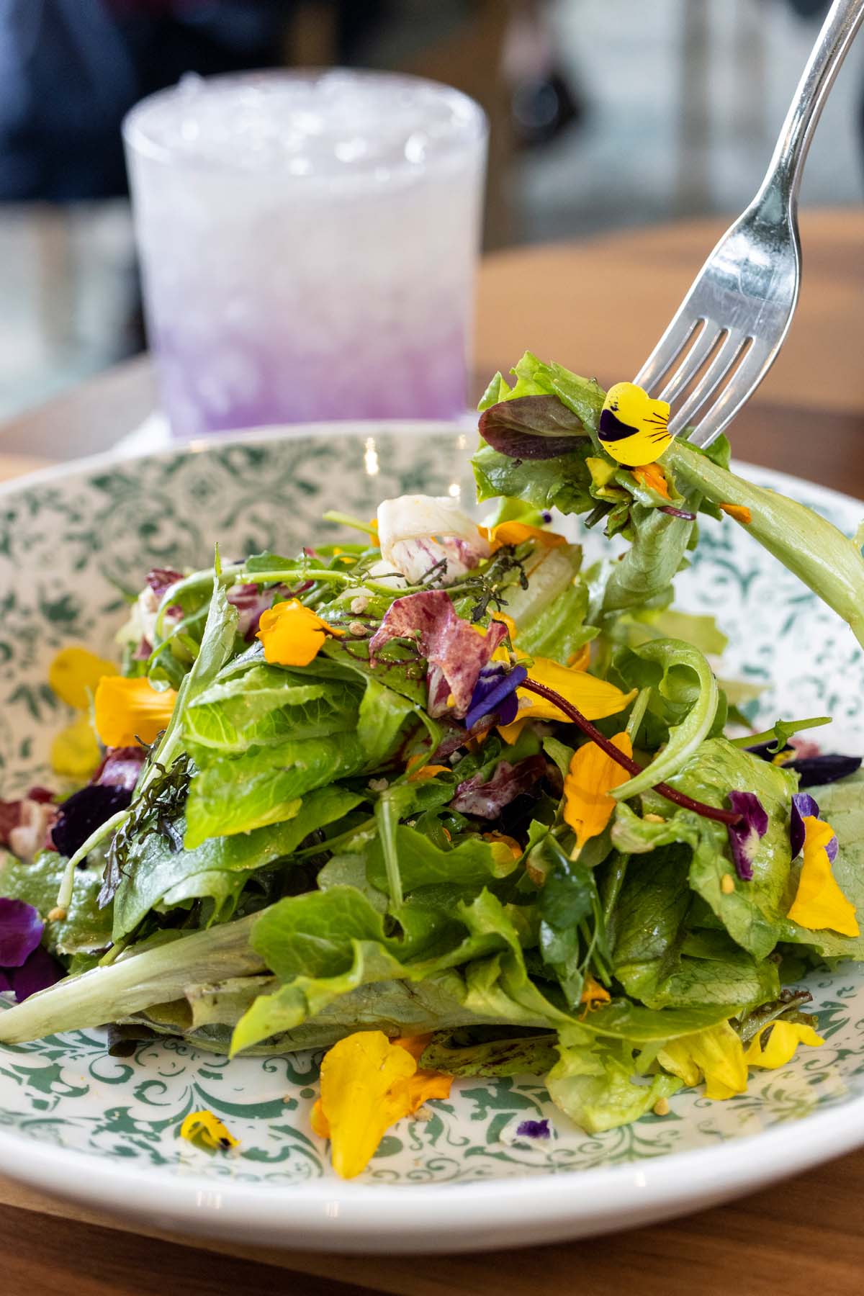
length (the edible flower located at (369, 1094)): 3 cm
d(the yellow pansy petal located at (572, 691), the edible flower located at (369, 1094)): 9 cm
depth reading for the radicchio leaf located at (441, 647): 37 cm
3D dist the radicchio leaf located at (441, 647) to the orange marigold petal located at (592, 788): 4 cm
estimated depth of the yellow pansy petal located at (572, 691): 38 cm
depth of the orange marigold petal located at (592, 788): 37 cm
